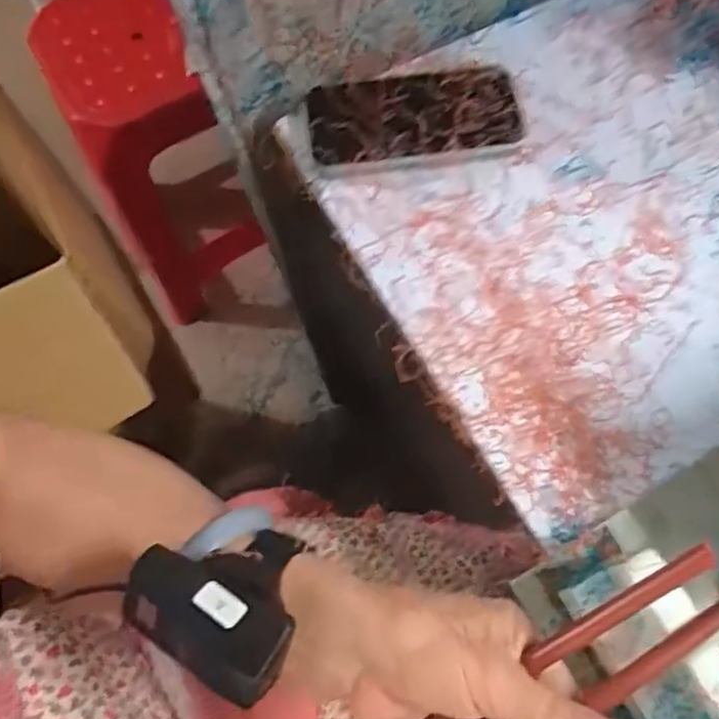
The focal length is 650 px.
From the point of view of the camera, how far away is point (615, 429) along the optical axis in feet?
1.263

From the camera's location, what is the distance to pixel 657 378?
39.4cm

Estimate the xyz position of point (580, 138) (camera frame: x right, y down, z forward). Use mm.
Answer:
(166, -163, 457)

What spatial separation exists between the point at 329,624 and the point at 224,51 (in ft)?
1.229

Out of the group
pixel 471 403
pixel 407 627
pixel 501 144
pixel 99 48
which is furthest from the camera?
pixel 99 48

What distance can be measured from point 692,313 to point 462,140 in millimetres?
199

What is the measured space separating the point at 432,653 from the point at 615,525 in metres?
0.142

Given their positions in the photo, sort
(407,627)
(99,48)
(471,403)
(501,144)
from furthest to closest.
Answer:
(99,48)
(501,144)
(471,403)
(407,627)

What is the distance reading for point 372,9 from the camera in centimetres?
48.4

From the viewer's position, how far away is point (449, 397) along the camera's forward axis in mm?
402

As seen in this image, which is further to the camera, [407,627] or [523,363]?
[523,363]

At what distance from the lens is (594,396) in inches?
15.41

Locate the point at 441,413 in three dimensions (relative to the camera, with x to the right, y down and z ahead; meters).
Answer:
(0.055, 0.034, 0.406)

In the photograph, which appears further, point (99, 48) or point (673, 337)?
point (99, 48)

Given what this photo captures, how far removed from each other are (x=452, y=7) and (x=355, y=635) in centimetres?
47.0

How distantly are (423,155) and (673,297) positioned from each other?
198 mm

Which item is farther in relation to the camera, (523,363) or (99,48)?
(99,48)

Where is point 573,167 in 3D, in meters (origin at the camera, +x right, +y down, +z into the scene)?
(0.157, -0.140, 0.450)

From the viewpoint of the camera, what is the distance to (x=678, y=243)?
0.424 metres

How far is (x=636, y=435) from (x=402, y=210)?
215 millimetres

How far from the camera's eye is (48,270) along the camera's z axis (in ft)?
1.722

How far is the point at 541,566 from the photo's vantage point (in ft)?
1.144

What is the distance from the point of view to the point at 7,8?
4.538ft
